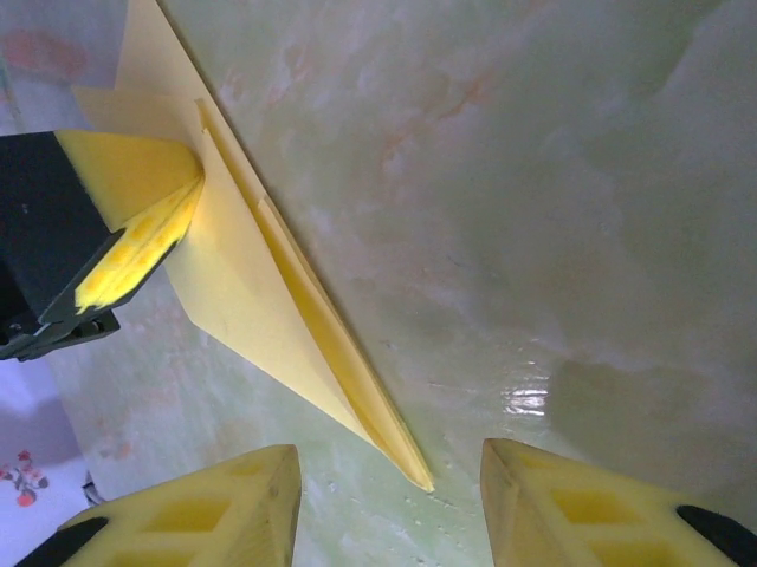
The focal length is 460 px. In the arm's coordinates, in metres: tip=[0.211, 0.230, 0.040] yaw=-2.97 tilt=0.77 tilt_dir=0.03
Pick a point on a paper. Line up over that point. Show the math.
Paper: pixel (245, 284)
Going straight down, the gripper lands at: (470, 403)
Gap right in the picture ≈ -0.092 m
Gap up in the picture ≈ 0.012 m
Picture right, in the arm's axes = (cos(yaw), sin(yaw)) = (cos(-2.97), sin(-2.97)) = (-0.985, -0.171)
Picture up, in the arm's axes = (-sin(yaw), cos(yaw)) = (0.171, -0.985)
Move = gap right × picture right + gap up × picture up = -0.092 × (-0.985, -0.171) + 0.012 × (0.171, -0.985) = (0.093, 0.004) m
New position = tip + move = (0.211, 0.230) + (0.093, 0.004) = (0.304, 0.234) m
Distance to move = √(0.093² + 0.004²) = 0.093 m
Lined up before moving (within 0.02 m)? 0.093 ≥ 0.02, so no
